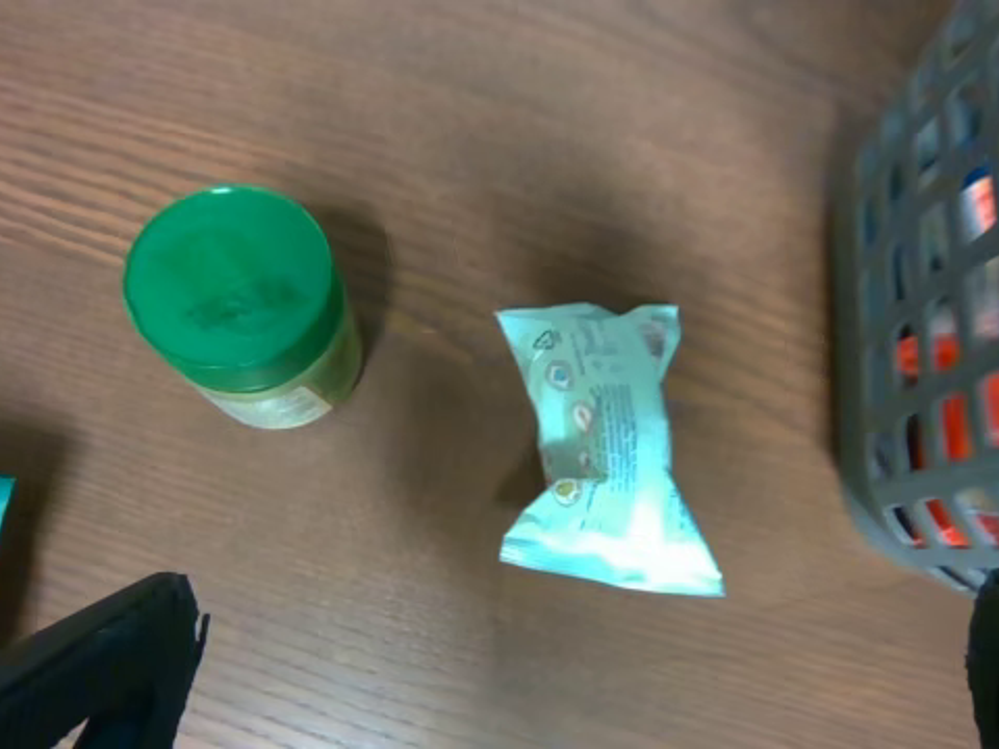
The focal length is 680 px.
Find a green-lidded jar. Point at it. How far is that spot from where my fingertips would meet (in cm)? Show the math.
Where the fingertips would meet: at (517, 615), depth: about 9.5 cm
Green-lidded jar: at (234, 283), depth: about 21.6 cm
Forward = object depth - fingertip depth = 21.6 - 9.5 = 12.1 cm
Right of the fingertips: about -9.2 cm
Down from the fingertips: about -6.3 cm
Straight-line distance = sqrt(forward^2 + right^2 + down^2) = sqrt(12.1^2 + (-9.2)^2 + (-6.3)^2) = 16.5 cm
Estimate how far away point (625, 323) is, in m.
0.284
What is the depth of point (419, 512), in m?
0.280
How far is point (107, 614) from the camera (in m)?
0.077
